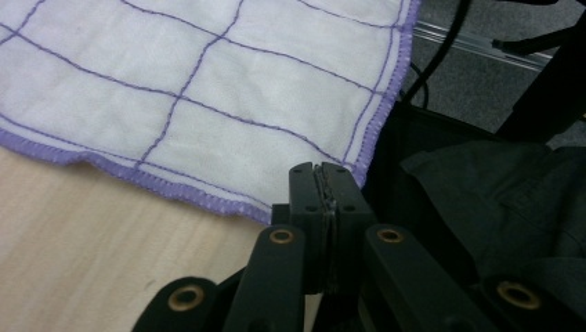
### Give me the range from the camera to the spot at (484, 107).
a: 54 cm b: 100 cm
b

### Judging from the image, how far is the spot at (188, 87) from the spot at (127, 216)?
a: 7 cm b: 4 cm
a

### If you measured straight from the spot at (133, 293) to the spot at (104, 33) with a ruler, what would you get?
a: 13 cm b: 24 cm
a

